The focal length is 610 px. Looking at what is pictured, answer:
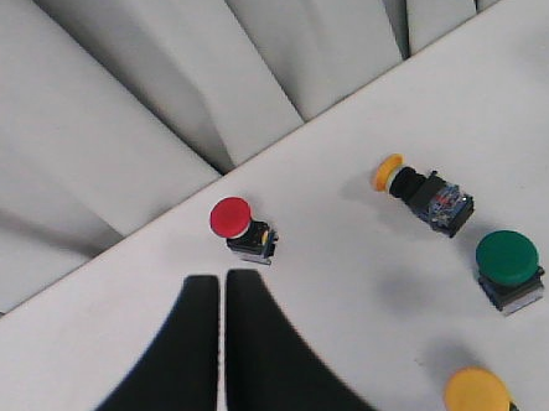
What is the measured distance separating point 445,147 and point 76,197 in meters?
0.347

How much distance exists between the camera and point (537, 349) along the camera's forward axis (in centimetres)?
46.6

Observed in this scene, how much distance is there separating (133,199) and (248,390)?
54.6 cm

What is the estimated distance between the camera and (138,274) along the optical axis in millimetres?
629

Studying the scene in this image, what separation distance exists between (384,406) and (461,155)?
0.224 metres

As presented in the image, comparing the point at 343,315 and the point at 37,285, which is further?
the point at 37,285

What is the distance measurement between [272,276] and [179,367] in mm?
489

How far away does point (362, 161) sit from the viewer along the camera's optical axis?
1.925ft

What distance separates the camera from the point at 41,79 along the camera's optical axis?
43.4cm

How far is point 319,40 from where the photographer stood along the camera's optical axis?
53.9 centimetres

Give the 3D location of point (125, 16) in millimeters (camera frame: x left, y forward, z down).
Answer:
(107, 425, -136)

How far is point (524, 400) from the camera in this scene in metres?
0.455

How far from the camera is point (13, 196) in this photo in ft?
1.813

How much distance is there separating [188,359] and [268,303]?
0.019 meters

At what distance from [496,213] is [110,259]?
0.385m

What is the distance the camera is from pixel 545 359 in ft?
1.513

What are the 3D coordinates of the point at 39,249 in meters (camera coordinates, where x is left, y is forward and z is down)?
(0.238, 0.610, 0.045)

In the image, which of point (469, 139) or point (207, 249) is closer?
point (469, 139)

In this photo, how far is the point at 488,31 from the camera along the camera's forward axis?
59.8cm

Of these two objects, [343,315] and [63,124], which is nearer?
[63,124]

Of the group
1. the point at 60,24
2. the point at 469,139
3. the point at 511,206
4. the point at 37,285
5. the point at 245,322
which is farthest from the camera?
the point at 37,285

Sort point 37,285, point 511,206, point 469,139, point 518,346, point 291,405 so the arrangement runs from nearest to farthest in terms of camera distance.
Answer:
point 291,405
point 518,346
point 511,206
point 469,139
point 37,285

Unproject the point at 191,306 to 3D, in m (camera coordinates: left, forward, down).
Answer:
(0.014, 0.102, 0.017)
